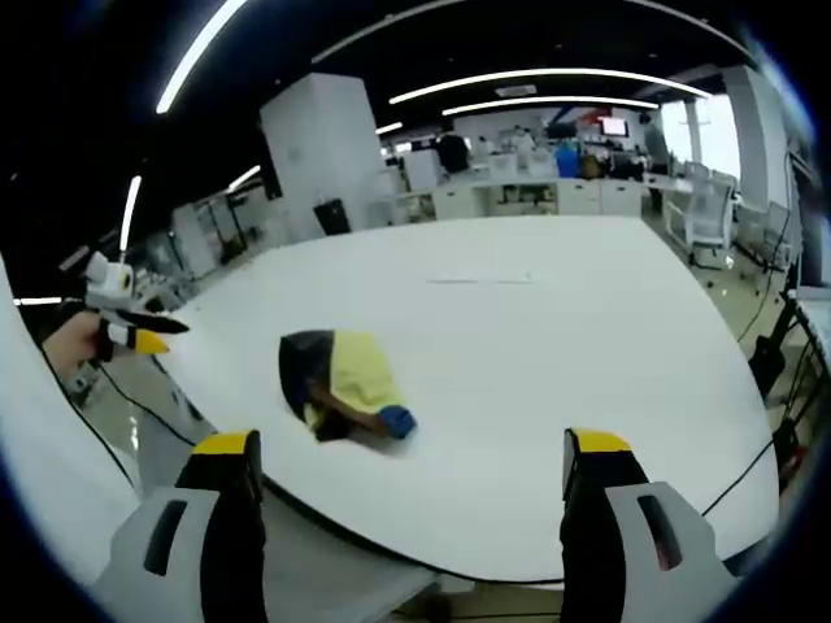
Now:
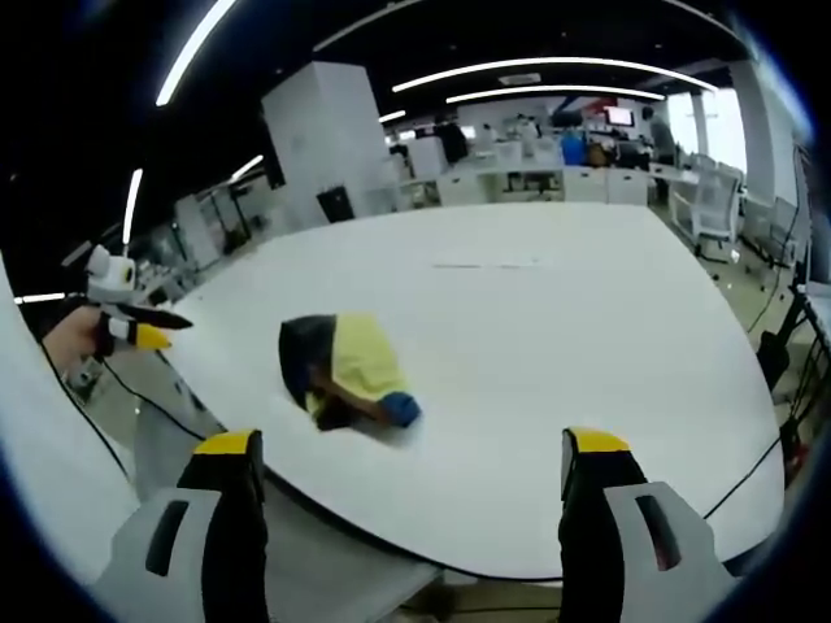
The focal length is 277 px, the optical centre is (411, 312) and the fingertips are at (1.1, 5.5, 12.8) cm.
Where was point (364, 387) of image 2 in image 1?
[361, 400]
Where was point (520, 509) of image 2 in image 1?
[517, 515]
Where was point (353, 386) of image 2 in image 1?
[351, 399]
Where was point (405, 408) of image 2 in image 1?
[402, 420]
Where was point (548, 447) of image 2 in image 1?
[544, 457]
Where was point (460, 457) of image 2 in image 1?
[455, 467]
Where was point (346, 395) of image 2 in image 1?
[344, 408]
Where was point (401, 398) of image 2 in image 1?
[398, 412]
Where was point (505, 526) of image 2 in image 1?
[502, 531]
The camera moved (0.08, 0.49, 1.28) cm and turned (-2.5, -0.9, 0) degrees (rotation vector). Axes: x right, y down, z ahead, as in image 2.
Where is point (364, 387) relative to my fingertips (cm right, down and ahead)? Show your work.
Same point in image 1: (361, 400)
Lens distortion: small
With the camera's turn undone = (361, 400) rotated by (2.5, 0.9, 0) degrees = (366, 387)
Parallax in x = 366 - 364 = 2 px, too small to triangulate
Depth by eye ~ 36.5 cm
Right of the camera ~ -6.4 cm
Down from the camera ~ 10.2 cm
Offset = (right, down, depth) - fingertips = (-6.4, 10.2, 36.5) - (1.1, 5.5, 12.8) = (-7.5, 4.7, 23.7) cm
Would the fingertips close on that exact spot? no
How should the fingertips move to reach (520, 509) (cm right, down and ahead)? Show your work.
Same point in image 1: (517, 515)
Lens distortion: too large to triangulate
Depth by eye ~ 20.0 cm
Right of the camera ~ 10.5 cm
Down from the camera ~ 18.9 cm
Offset = (right, down, depth) - fingertips = (10.5, 18.9, 20.0) - (1.1, 5.5, 12.8) = (9.4, 13.4, 7.2) cm
Would the fingertips close on that exact spot? no
